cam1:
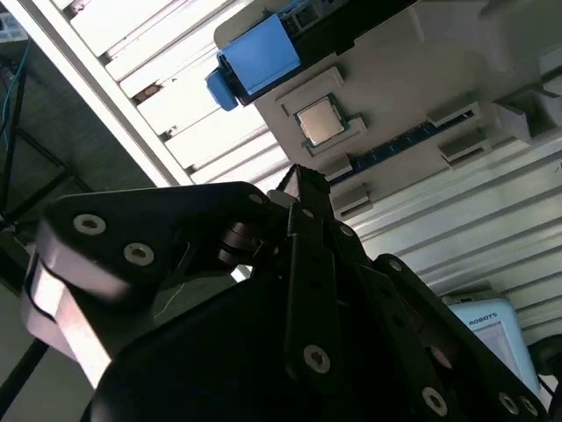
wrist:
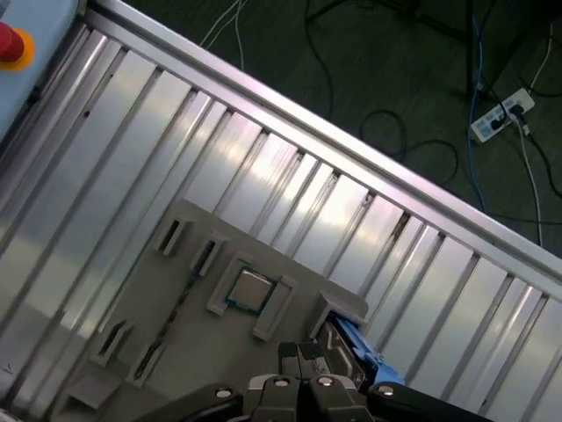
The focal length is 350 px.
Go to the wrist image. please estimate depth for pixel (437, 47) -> The camera is 118.6 cm from pixel (437, 47).
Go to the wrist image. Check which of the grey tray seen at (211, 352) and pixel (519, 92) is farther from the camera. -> pixel (519, 92)
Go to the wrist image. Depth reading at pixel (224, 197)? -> Estimated at 33.6 cm.
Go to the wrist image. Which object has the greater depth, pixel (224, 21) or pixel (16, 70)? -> I'd go with pixel (224, 21).
